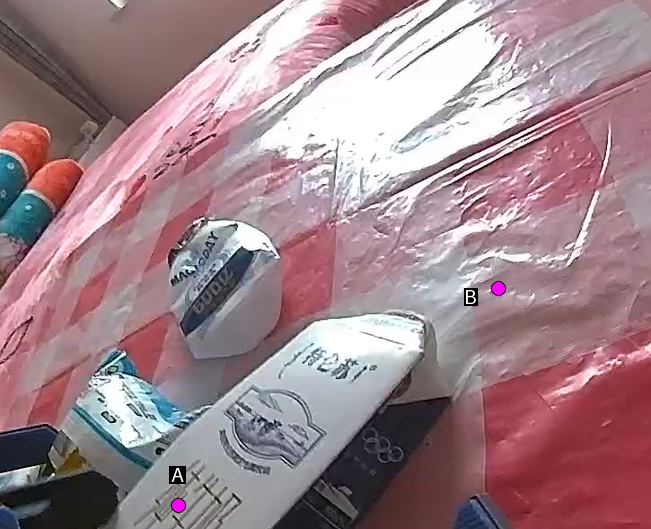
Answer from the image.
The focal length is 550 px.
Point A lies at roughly 139 millimetres from the camera.
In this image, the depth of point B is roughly 165 millimetres.
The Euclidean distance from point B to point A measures 114 millimetres.
